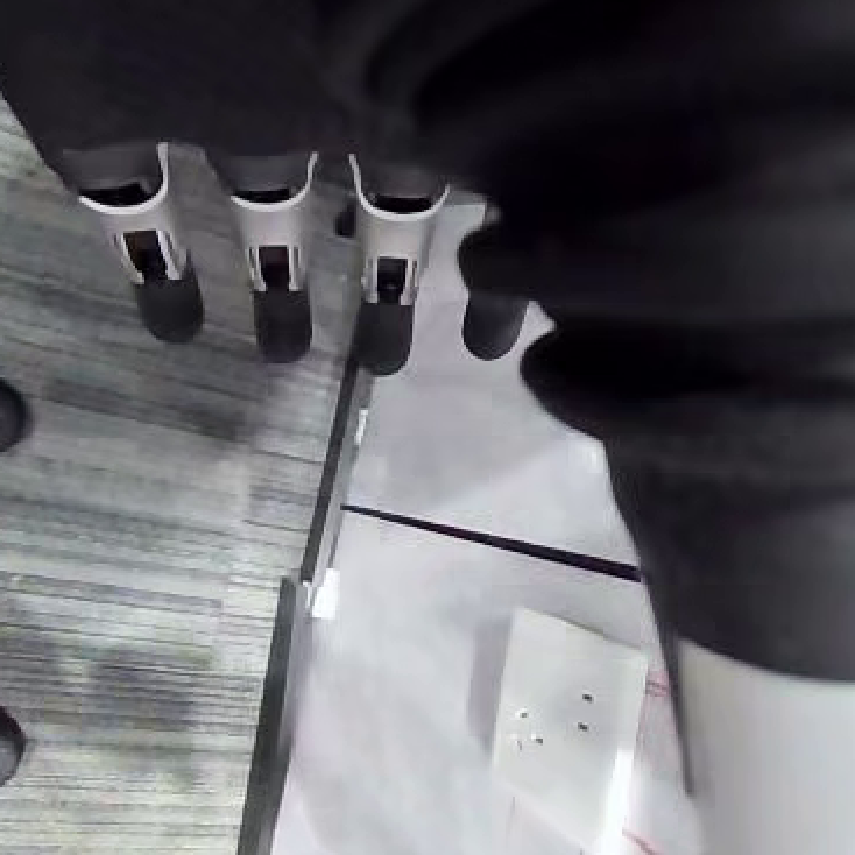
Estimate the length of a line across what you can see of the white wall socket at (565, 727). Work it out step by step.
Actual span ≈ 8.9 cm
Endpoints: (551, 827), (581, 627)
Span in pixels = √((581 - 551)² + (827 - 627)²) = 202 px
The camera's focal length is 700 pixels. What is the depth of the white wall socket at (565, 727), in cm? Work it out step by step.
Distance from the camera = focal length · actual span / span in pixels = 700 · 8.9 / 202 = 30.8 cm
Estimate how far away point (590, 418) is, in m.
0.061
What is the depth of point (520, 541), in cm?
37.6
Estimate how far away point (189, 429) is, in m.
0.613
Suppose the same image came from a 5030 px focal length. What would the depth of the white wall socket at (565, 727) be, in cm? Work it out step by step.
Distance from the camera = focal length · actual span / span in pixels = 5030 · 8.9 / 202 = 221.6 cm
